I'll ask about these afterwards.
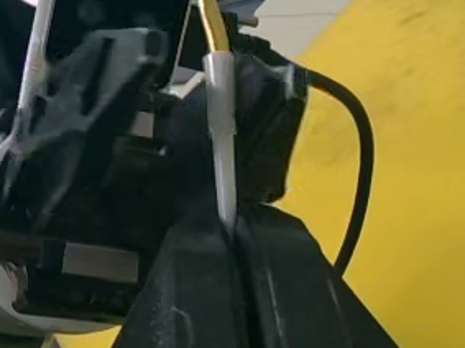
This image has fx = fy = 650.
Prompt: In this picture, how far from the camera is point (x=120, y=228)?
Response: About 15.8 cm

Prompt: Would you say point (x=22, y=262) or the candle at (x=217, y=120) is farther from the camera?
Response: Point (x=22, y=262)

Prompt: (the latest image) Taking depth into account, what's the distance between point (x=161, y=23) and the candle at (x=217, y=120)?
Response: About 11.1 cm

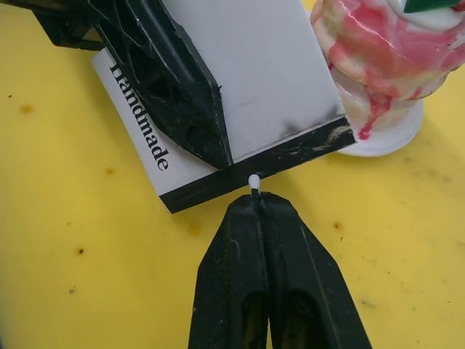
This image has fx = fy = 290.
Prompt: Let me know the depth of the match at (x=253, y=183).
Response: About 10.6 cm

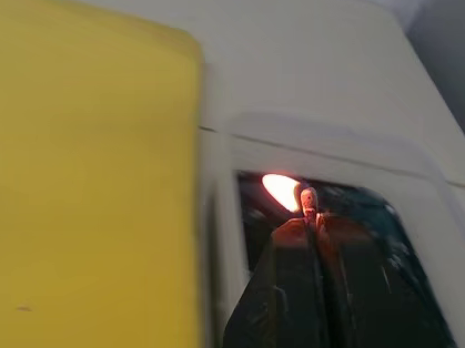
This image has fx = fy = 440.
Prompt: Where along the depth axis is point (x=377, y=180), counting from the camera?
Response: About 29.7 cm

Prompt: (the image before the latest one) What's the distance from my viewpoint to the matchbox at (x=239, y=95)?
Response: About 9.9 cm

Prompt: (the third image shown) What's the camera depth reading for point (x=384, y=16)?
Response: About 64.3 cm

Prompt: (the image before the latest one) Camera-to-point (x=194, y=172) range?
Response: About 11.4 cm

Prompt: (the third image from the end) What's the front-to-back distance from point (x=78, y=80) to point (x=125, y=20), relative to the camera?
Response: About 5.5 cm

